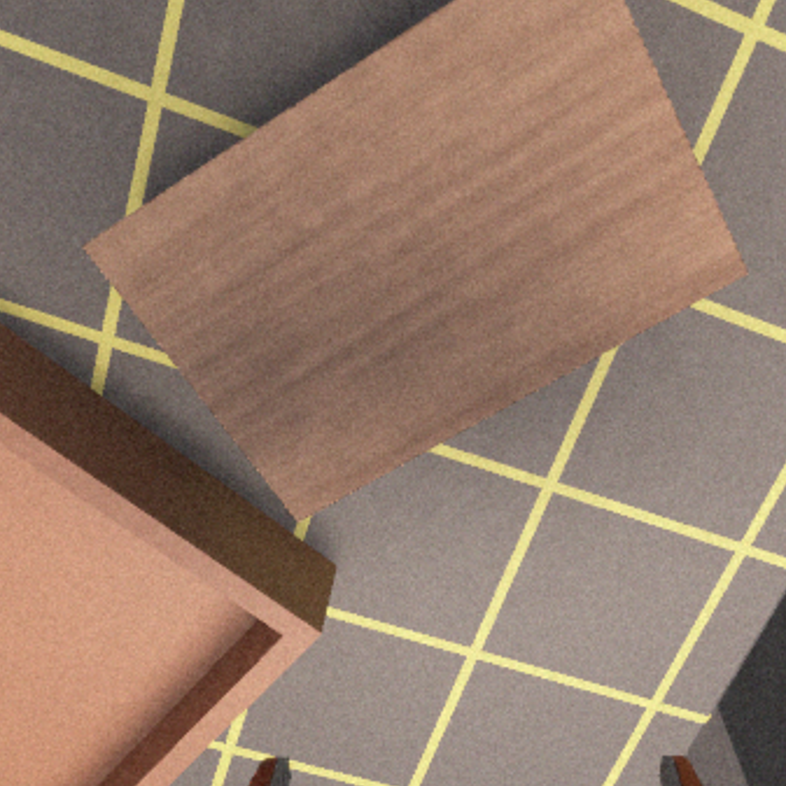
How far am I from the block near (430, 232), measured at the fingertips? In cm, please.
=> About 9.0 centimetres straight-line.
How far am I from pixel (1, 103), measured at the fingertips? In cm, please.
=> About 15.4 centimetres straight-line.
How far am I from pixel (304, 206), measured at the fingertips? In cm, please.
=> About 9.7 centimetres straight-line.
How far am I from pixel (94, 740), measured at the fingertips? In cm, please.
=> About 14.6 centimetres straight-line.
